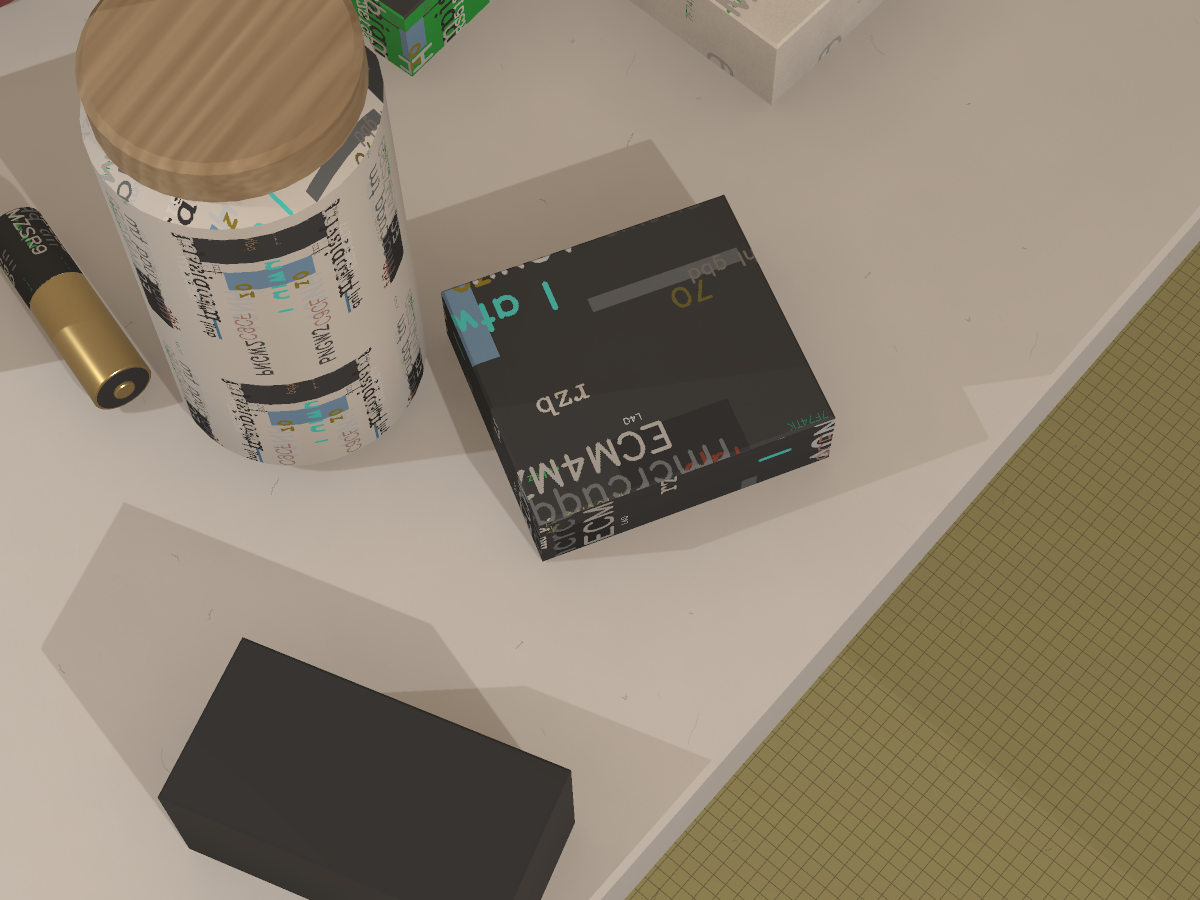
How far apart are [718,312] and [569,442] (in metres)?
0.058

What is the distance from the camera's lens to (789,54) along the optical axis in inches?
26.20

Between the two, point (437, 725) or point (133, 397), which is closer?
point (437, 725)

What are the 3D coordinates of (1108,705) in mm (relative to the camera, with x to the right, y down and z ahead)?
(298, 150, 1308)

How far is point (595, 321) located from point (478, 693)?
0.108 m

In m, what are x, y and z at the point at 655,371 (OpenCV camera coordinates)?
(0.015, -0.022, 0.612)

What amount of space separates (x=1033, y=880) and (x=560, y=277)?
745 millimetres

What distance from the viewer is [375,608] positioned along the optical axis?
1.998ft

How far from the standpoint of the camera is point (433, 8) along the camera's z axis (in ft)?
2.205

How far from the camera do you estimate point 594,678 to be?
23.60 inches

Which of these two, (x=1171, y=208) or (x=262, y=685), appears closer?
(x=262, y=685)

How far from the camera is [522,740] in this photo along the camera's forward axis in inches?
23.30

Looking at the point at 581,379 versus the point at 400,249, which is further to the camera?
the point at 581,379

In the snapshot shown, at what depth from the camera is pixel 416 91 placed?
2.248 ft

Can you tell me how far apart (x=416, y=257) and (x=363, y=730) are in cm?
16.9

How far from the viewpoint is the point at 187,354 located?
578 mm

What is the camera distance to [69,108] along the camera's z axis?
68.4cm
